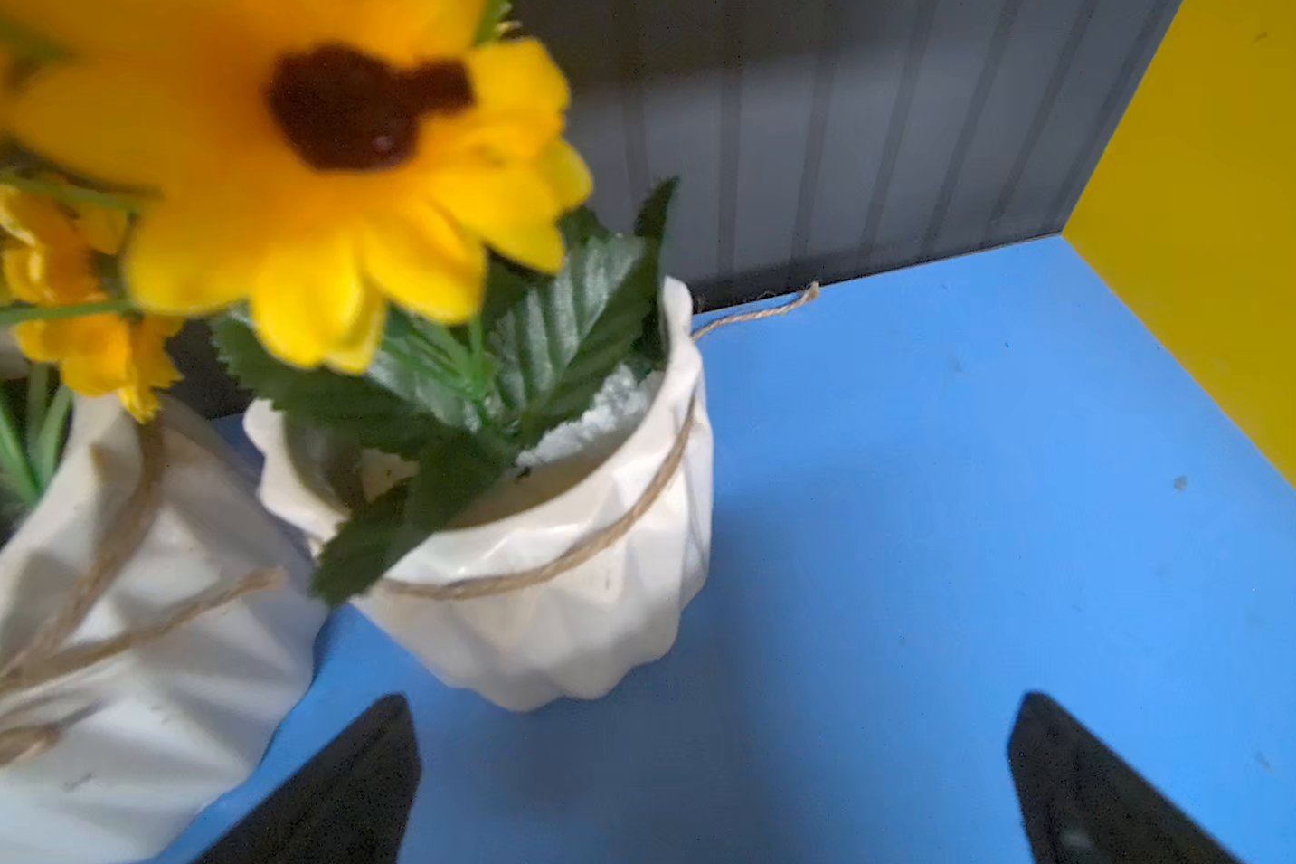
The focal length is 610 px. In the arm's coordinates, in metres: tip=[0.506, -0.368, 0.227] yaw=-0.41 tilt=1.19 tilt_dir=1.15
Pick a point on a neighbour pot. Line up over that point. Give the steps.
Neighbour pot: at (78, 662)
Spot straight below the gripper: (703, 793)
Error right in the picture ≈ -0.100 m
Error up in the picture ≈ 0.008 m
Picture right, in the arm's axes = (cos(yaw), sin(yaw)) = (cos(-0.41), sin(-0.41)) = (0.917, -0.399)
Picture up, in the arm's axes = (-sin(yaw), cos(yaw)) = (0.399, 0.917)
Move = error right × picture right + error up × picture up = -0.100 × (0.917, -0.399) + 0.008 × (0.399, 0.917) = (-0.089, 0.047) m
New position = tip + move = (0.506, -0.368) + (-0.089, 0.047) = (0.417, -0.321) m
Length of the move = √((-0.089)² + 0.047²) = 0.101 m
Lined up to begin with (within 0.02 m)? 0.101 ≥ 0.02, so no
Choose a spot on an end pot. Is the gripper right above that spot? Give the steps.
End pot: at (557, 588)
Spot straight below the gripper: (703, 793)
Error right in the picture ≈ -0.026 m
Error up in the picture ≈ 0.019 m
Picture right, in the arm's axes = (cos(yaw), sin(yaw)) = (cos(-0.41), sin(-0.41)) = (0.917, -0.399)
Picture up, in the arm's axes = (-sin(yaw), cos(yaw)) = (0.399, 0.917)
Move = error right × picture right + error up × picture up = -0.026 × (0.917, -0.399) + 0.019 × (0.399, 0.917) = (-0.016, 0.028) m
New position = tip + move = (0.506, -0.368) + (-0.016, 0.028) = (0.490, -0.340) m
Length of the move = √((-0.016)² + 0.028²) = 0.032 m
Lined up (within 0.02 m)? 0.032 ≥ 0.02, so no
